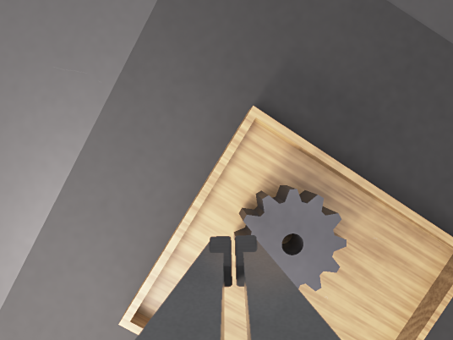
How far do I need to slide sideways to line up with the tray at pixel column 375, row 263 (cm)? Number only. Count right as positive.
7.4
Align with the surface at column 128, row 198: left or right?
left
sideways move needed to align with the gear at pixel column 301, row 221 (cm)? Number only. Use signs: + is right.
3.0
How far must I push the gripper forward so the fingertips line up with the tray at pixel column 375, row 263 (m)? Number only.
0.051
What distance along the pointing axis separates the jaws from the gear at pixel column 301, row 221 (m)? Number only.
0.037
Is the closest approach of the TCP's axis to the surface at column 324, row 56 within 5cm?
No
